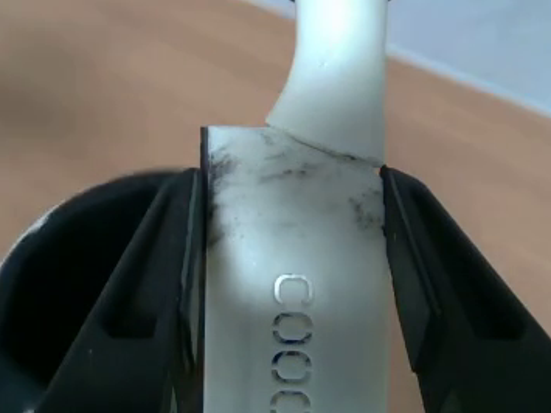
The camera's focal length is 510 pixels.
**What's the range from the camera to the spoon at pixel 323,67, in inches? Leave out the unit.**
5.1

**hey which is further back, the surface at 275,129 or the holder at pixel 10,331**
holder at pixel 10,331

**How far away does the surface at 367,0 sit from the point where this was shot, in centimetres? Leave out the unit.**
13.1

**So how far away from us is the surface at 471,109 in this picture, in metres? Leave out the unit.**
0.556

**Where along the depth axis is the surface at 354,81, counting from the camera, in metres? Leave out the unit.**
0.129

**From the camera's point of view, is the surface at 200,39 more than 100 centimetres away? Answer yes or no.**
no

